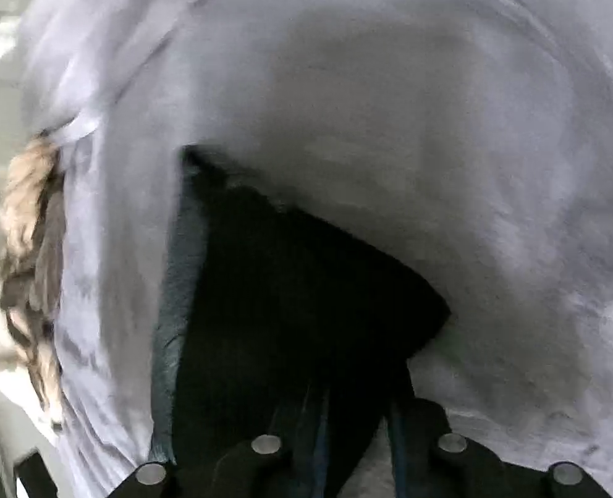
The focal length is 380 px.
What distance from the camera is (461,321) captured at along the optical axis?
0.351ft

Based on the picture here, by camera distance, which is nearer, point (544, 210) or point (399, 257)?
point (544, 210)

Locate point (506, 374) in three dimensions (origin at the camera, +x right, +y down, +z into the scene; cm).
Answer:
(5.8, 3.7, 9.6)

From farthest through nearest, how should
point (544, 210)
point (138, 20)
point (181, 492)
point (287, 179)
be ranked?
1. point (138, 20)
2. point (287, 179)
3. point (544, 210)
4. point (181, 492)

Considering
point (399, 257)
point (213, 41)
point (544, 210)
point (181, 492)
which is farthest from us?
point (213, 41)

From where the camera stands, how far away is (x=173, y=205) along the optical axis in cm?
24.9

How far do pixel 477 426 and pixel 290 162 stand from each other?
0.13 m

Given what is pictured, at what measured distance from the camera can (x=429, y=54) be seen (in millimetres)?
119

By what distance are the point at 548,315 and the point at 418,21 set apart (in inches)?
4.51

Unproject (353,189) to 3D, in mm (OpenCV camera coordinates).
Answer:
(17, -22, 140)

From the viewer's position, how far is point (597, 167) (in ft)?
0.27

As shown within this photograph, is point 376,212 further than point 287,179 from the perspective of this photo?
No

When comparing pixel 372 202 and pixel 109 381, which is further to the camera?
pixel 109 381

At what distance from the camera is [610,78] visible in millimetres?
76

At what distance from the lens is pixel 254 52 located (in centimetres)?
19.1

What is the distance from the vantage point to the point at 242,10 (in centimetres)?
20.6

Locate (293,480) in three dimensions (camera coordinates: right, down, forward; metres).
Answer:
(-0.004, 0.049, 0.070)

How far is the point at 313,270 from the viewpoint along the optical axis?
0.13 m

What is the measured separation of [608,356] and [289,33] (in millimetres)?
193

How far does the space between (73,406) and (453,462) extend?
2.509ft

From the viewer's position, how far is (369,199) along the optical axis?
13.5cm

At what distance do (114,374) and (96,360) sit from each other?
0.07 m

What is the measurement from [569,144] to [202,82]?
217 mm
